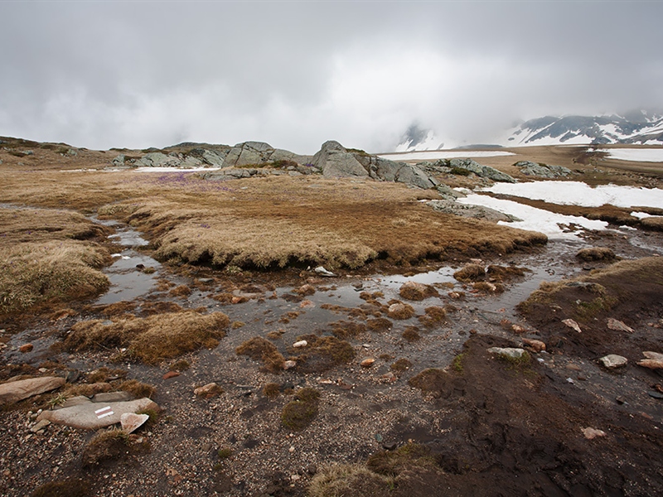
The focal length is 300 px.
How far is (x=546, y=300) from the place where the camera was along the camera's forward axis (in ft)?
52.2

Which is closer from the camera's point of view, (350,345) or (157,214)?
(350,345)

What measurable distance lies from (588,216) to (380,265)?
117ft

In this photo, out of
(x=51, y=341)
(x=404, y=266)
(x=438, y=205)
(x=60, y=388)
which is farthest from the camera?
(x=438, y=205)

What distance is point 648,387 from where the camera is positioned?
10072 mm

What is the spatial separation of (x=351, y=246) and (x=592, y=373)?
15631 mm

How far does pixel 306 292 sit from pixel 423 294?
6.70 m

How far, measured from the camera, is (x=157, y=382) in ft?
31.5

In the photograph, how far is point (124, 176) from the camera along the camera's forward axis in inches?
2974

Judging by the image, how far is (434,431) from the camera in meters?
8.11

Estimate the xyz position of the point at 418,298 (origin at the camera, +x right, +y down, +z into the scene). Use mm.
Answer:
(4800, 2798, 16926)

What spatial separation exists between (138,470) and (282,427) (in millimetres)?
3342

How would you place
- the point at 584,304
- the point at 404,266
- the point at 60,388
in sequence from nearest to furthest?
the point at 60,388 → the point at 584,304 → the point at 404,266

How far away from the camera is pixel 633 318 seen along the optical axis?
14.7 metres

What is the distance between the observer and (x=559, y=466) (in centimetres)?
708

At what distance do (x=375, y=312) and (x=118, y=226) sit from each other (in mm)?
31334

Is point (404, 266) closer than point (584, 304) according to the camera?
No

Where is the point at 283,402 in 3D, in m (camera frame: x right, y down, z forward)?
(-1.45, 4.67, 9.05)

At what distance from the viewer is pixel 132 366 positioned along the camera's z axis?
33.9 ft

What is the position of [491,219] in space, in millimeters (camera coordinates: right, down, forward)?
(19476, -3596, 37482)

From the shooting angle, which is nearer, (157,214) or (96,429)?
(96,429)

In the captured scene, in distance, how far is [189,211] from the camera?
3465 centimetres

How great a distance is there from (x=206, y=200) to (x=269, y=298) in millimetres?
35329
